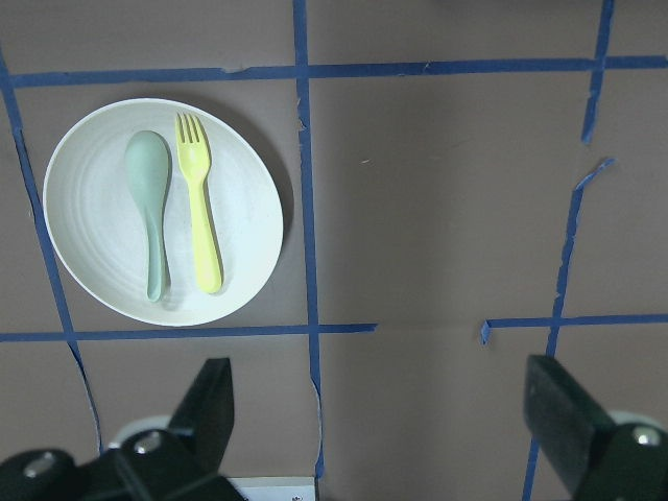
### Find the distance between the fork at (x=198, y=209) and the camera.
~42.1 cm.

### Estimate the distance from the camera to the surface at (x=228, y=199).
~42.7 cm.

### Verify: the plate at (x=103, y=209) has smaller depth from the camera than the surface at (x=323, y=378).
Yes.

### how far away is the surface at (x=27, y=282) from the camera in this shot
~45.7 cm.

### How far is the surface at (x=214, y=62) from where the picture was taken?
~38.8 cm.

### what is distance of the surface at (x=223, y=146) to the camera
~40.8 cm.

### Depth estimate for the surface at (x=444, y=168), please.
~42.1 cm.

